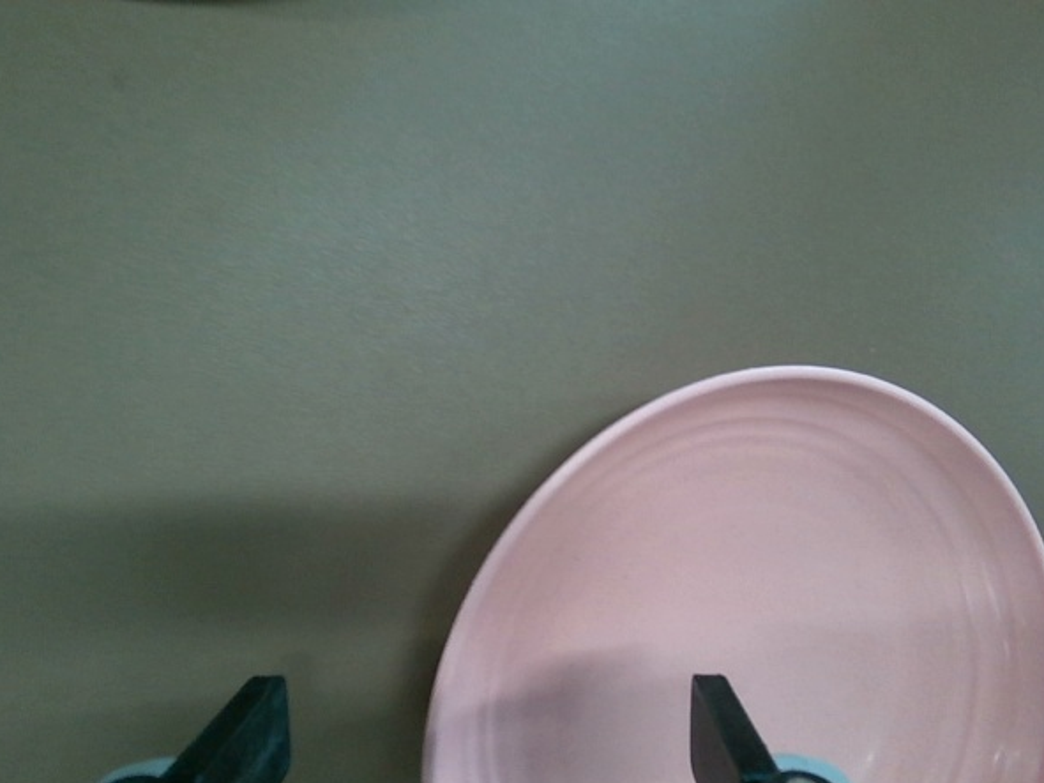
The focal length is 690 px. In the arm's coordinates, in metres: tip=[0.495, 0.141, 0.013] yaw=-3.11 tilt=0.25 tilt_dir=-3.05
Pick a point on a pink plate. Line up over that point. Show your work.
Pink plate: at (794, 531)
Spot straight below the gripper: (484, 677)
Gap right in the picture ≈ 0.099 m
Gap up in the picture ≈ 0.027 m
Picture right, in the arm's axes = (cos(yaw), sin(yaw)) = (cos(-3.11), sin(-3.11)) = (-1.000, -0.032)
Picture up, in the arm's axes = (-sin(yaw), cos(yaw)) = (0.032, -1.000)
Move = gap right × picture right + gap up × picture up = 0.099 × (-1.000, -0.032) + 0.027 × (0.032, -1.000) = (-0.098, -0.030) m
Goal = tip + move = (0.495, 0.141) + (-0.098, -0.030) = (0.397, 0.111) m
Length of the move = √((-0.098)² + (-0.030)²) = 0.102 m
Already lined up (within 0.02 m)? 0.102 ≥ 0.02, so no
